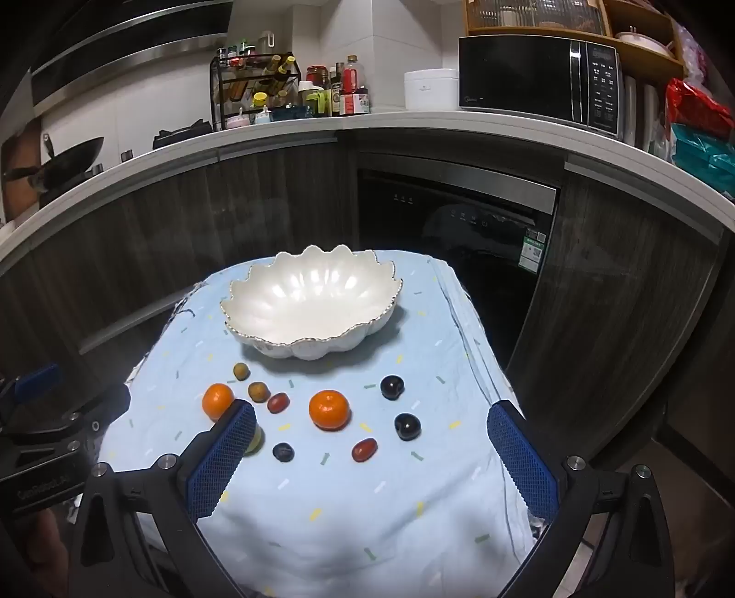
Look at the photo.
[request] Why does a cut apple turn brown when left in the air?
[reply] Enzymes in the apple react with oxygen to form brown pigments.
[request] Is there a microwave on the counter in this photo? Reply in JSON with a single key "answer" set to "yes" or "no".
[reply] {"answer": "yes"}
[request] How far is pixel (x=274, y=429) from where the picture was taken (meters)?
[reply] 0.299 m
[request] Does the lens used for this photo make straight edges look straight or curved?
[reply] Curved, like a fisheye lens
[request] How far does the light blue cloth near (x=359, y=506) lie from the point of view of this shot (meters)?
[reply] 0.223 m
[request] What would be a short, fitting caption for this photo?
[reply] Gripper over scattered fruit in a kitchen
